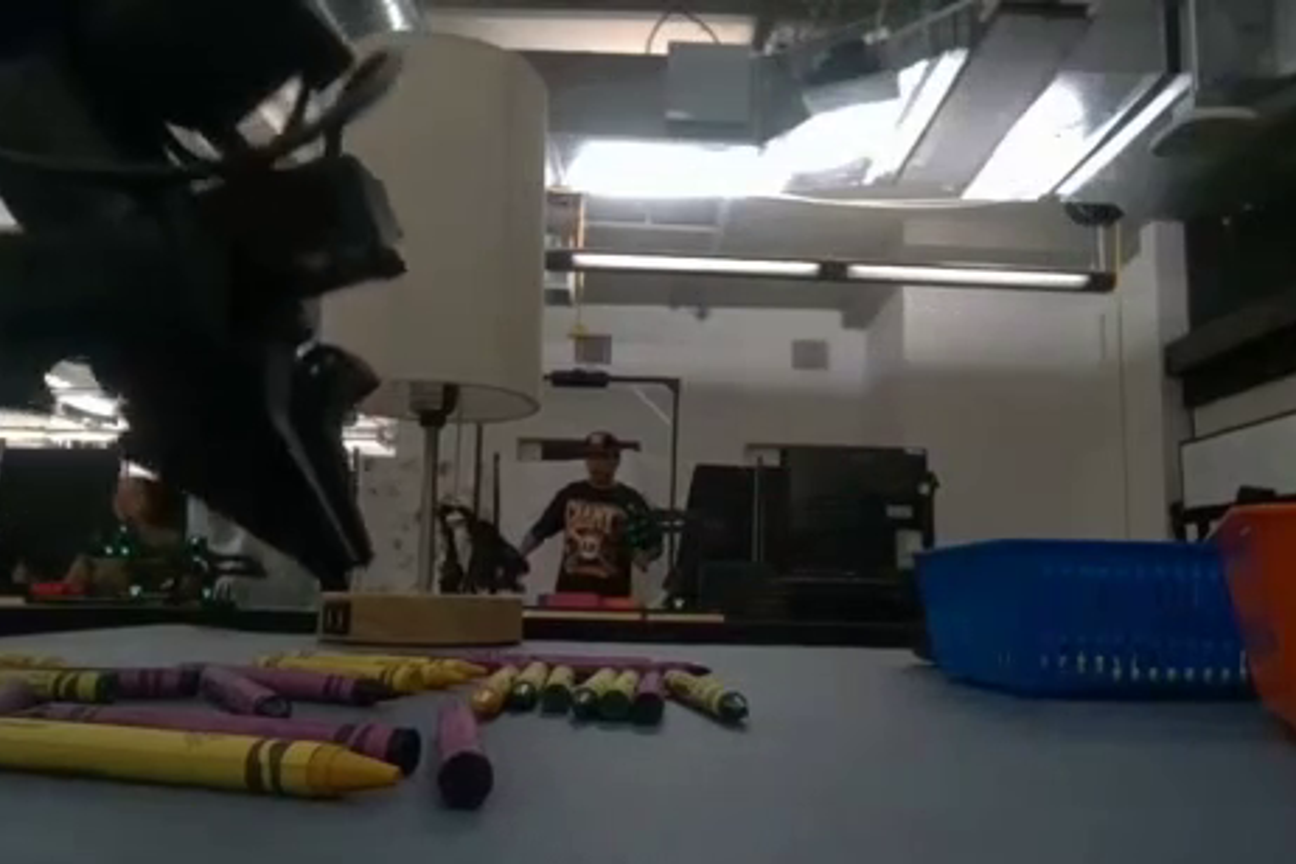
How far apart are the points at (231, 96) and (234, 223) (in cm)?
5.4
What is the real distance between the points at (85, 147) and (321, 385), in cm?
10.6
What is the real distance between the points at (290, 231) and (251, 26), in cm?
7.0
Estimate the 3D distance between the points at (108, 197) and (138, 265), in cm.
9.2
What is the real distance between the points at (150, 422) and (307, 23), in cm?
14.7
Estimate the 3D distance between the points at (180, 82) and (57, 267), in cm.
11.0
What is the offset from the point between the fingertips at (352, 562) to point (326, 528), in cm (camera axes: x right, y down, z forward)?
-0.3, -1.2, -1.7
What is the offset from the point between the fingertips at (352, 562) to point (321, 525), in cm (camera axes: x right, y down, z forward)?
-0.4, -1.3, -1.8
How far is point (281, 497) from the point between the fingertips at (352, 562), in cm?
3.5
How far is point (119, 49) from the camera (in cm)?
30.0
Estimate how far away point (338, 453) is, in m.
0.34
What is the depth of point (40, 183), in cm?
30.3
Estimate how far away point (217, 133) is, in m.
0.33
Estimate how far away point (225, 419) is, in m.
0.30
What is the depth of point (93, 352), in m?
0.26
